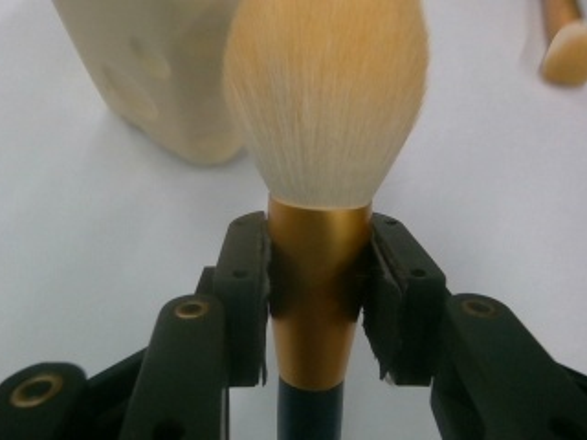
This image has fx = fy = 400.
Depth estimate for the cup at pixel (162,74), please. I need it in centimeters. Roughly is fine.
Estimated at 14 cm.

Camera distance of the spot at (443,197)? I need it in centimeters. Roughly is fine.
It's about 22 cm away.

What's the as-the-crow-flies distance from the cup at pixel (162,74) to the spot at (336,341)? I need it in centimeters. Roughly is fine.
It's about 11 cm.

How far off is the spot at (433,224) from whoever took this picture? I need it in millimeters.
Around 213 mm.

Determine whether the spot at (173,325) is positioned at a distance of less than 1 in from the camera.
no

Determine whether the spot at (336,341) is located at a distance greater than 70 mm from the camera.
yes

